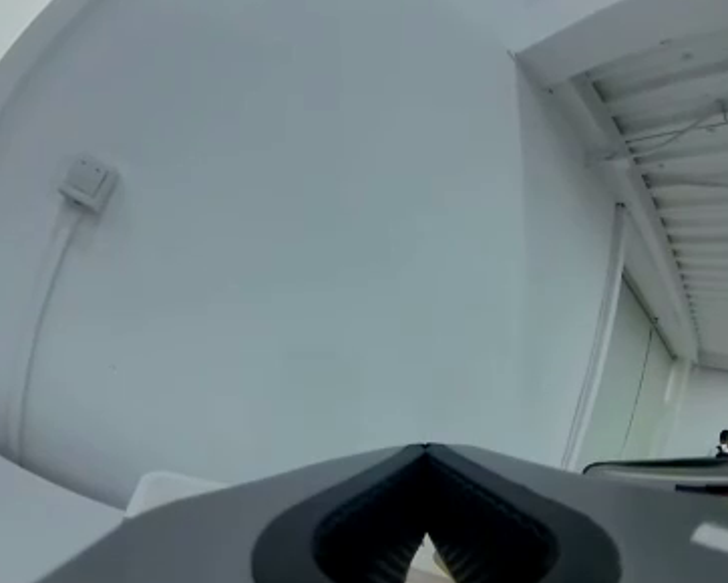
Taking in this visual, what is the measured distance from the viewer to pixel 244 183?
613 mm

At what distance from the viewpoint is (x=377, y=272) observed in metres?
0.74

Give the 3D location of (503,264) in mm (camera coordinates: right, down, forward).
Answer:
(463, -95, 936)

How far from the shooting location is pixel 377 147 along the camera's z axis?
73.2cm

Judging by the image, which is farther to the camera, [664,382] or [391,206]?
[664,382]

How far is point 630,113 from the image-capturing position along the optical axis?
106.8cm

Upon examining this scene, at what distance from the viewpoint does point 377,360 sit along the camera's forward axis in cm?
74.3

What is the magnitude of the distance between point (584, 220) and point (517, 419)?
1002 mm

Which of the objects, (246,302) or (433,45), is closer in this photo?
(246,302)

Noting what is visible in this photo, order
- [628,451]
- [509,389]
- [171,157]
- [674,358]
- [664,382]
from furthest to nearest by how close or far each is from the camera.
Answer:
[674,358] → [664,382] → [628,451] → [509,389] → [171,157]

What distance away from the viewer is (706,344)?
8.816ft

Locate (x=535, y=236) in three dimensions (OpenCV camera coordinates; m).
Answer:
(0.644, -0.218, 1.018)

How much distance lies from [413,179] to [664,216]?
214.5 cm

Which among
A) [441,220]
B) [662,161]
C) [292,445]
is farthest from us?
[662,161]

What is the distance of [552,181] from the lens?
106.3cm

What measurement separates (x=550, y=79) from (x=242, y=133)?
120.5 cm

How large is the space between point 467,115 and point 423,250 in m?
0.49

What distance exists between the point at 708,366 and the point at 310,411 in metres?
5.79

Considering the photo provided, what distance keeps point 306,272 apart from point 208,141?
13.48 inches

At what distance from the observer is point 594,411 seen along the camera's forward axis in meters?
1.67

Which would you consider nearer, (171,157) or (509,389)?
(171,157)

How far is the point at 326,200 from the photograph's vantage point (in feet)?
2.25

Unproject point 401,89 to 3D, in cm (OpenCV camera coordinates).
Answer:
(8.3, -56.3, 75.4)
